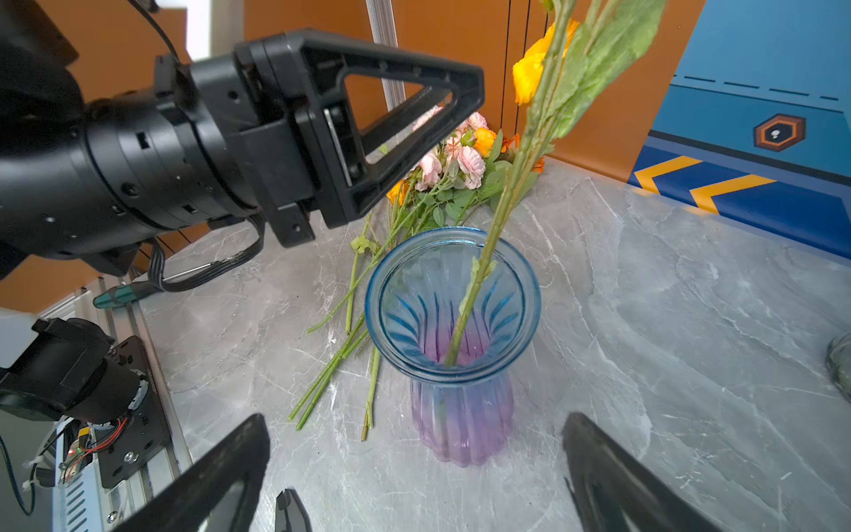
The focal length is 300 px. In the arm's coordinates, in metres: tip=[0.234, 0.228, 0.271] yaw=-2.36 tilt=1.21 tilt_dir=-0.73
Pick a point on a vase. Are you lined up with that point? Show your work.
Vase: pixel (430, 281)
Where the gripper would land, going straight down: (453, 505)
Gap right in the picture ≈ 0.004 m
Gap up in the picture ≈ 0.105 m
Picture right, in the arm's axes = (cos(yaw), sin(yaw)) = (cos(-2.36), sin(-2.36)) = (-0.710, -0.704)
Picture up, in the arm's axes = (-sin(yaw), cos(yaw)) = (0.704, -0.710)
Move = gap right × picture right + gap up × picture up = 0.004 × (-0.710, -0.704) + 0.105 × (0.704, -0.710) = (0.071, -0.077) m
Goal = tip + move = (0.234, 0.228) + (0.071, -0.077) = (0.305, 0.151) m
Length of the move = √(0.071² + (-0.077)²) = 0.105 m
Lined up (within 0.02 m)? 0.105 ≥ 0.02, so no
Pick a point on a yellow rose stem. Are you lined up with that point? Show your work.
Yellow rose stem: pixel (536, 139)
Where the gripper would land, going straight down: (453, 505)
Gap right in the picture ≈ 0.066 m
Gap up in the picture ≈ 0.111 m
Picture right, in the arm's axes = (cos(yaw), sin(yaw)) = (cos(-2.36), sin(-2.36)) = (-0.710, -0.704)
Picture up, in the arm's axes = (-sin(yaw), cos(yaw)) = (0.704, -0.710)
Move = gap right × picture right + gap up × picture up = 0.066 × (-0.710, -0.704) + 0.111 × (0.704, -0.710) = (0.031, -0.125) m
Goal = tip + move = (0.234, 0.228) + (0.031, -0.125) = (0.265, 0.103) m
Length of the move = √(0.031² + (-0.125)²) = 0.129 m
Lined up (within 0.02 m)? 0.129 ≥ 0.02, so no
